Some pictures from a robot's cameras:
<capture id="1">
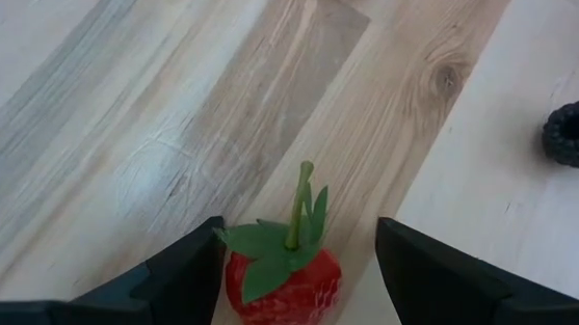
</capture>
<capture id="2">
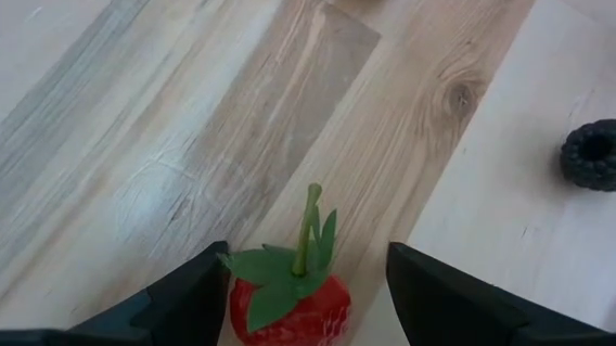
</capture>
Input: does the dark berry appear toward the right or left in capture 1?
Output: Right
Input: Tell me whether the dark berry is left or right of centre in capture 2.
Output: Right
